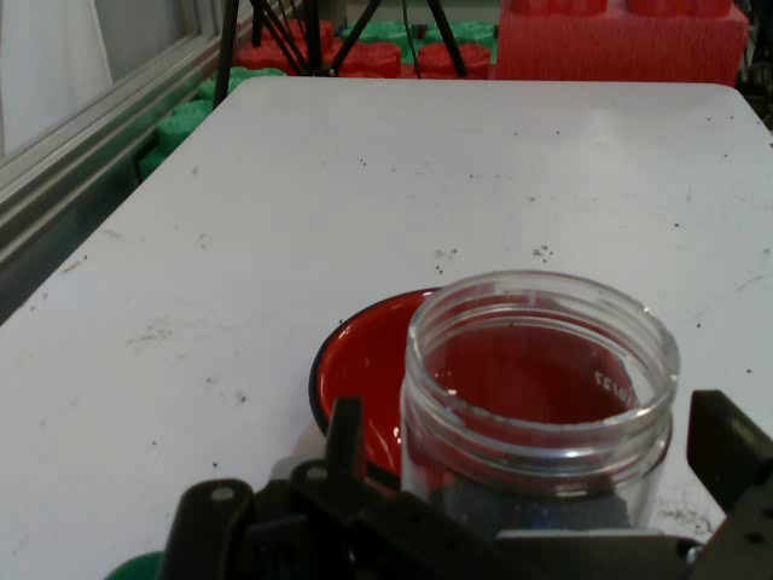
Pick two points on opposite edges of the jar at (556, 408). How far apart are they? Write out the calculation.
Actual size ≈ 6.1 cm
Endpoints: (403, 392), (670, 421)
Size in pixels = sqrt((670 - 403)^2 + (421 - 392)^2) = 269 px
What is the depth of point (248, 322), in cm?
49.3
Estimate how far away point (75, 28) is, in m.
0.923
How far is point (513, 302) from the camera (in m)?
0.204
